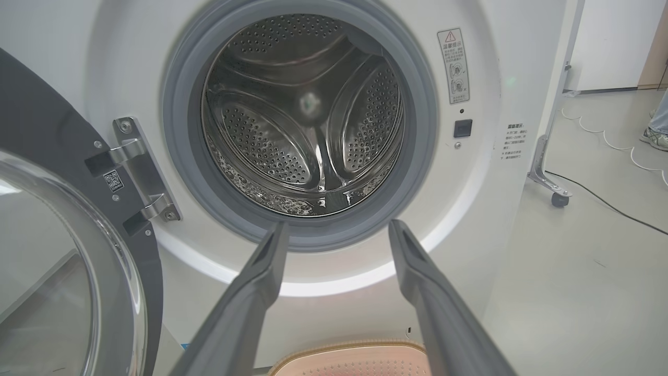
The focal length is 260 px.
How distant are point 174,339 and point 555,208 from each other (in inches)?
48.03

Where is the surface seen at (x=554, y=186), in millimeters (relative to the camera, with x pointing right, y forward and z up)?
(812, 914, 49)

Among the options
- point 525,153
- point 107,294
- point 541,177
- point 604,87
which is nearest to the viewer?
point 107,294

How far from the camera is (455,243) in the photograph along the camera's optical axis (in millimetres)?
387

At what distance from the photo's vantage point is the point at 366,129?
63.8 centimetres

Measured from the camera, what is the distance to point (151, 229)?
29.8 centimetres

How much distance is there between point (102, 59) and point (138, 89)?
38mm

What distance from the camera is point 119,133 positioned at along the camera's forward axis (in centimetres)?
28.0

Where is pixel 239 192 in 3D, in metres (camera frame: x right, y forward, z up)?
(-0.141, 0.377, 0.010)

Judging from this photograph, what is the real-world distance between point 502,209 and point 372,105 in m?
0.376

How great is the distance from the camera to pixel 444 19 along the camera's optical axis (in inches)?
10.05

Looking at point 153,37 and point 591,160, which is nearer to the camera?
point 153,37

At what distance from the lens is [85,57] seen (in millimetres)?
234

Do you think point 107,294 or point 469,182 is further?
point 469,182

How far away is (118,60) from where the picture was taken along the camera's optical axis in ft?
0.806

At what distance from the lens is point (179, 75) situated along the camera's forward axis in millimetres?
263

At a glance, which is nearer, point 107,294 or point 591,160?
point 107,294

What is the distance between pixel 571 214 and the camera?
2.874 feet

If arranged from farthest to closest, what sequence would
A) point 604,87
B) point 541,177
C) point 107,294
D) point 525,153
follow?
1. point 604,87
2. point 541,177
3. point 525,153
4. point 107,294

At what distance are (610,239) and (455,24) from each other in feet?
3.085

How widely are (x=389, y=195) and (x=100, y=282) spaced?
1.072ft

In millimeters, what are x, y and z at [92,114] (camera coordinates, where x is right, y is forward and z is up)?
(-258, 260, 91)

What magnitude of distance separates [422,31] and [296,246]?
316mm
